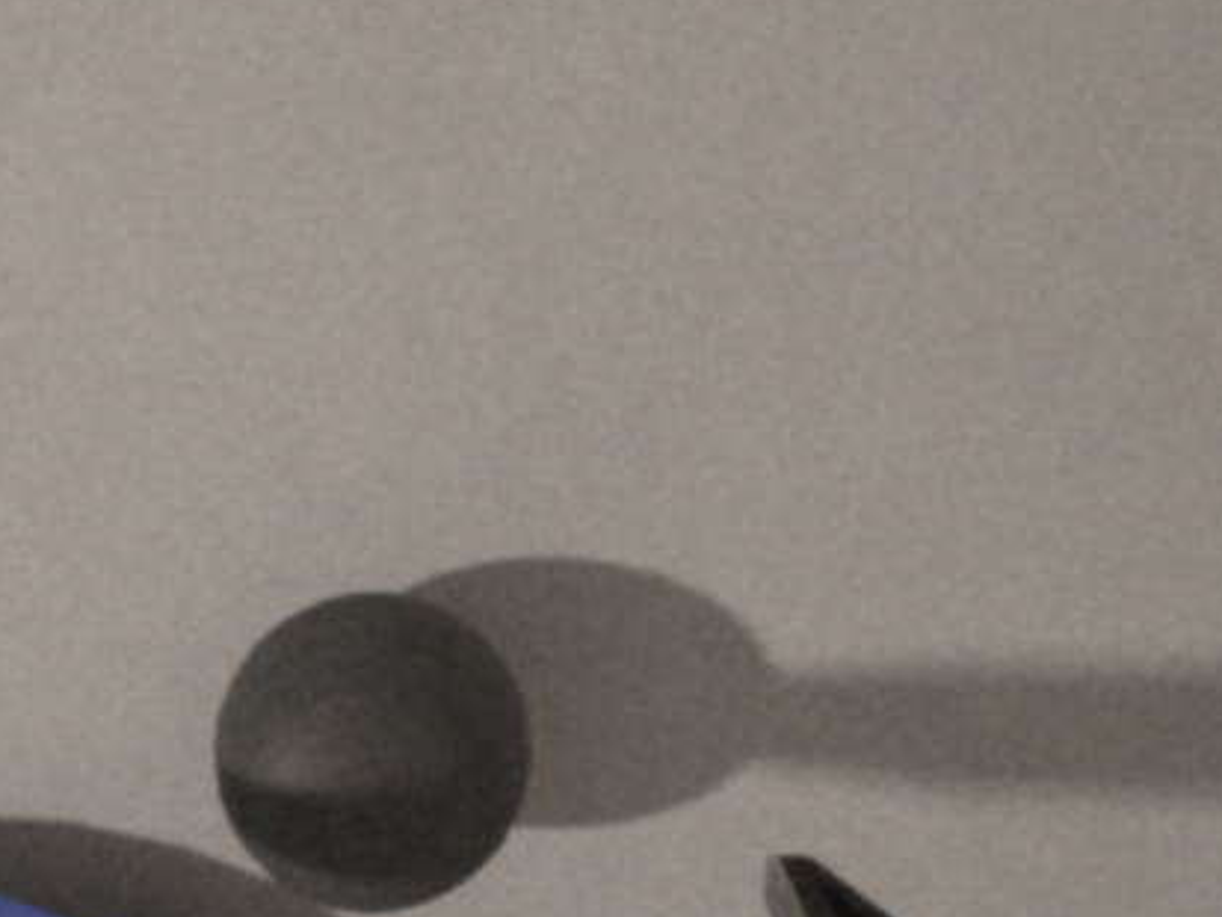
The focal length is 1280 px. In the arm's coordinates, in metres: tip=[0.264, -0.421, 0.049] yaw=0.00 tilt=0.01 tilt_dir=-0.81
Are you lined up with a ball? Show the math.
Ball: pixel (374, 752)
Where the gripper would land: (372, 831)
Error right in the image ~ 0.000 m
Error up in the image ~ 0.009 m
Image right, in the arm's axes = (cos(yaw), sin(yaw)) = (cos(0.00), sin(0.00)) = (1.000, 0.000)
Image up, in the arm's axes = (-sin(yaw), cos(yaw)) = (0.000, 1.000)
Move = error right * image right + error up * image up = 0.000 * (1.000, 0.000) + 0.009 * (0.000, 1.000) = (0.000, 0.009) m
New position = tip + move = (0.264, -0.421) + (0.000, 0.009) = (0.264, -0.412) m
Length of the move = sqrt(0.000**2 + 0.009**2) = 0.009 m
Lined up (within 0.02 m)? 0.009 < 0.02, so yes
